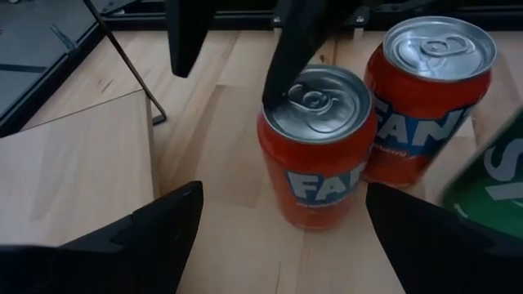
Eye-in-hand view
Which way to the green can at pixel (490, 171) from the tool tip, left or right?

Right!

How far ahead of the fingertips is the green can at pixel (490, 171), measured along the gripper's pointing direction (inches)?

Approx. 1.5 in.

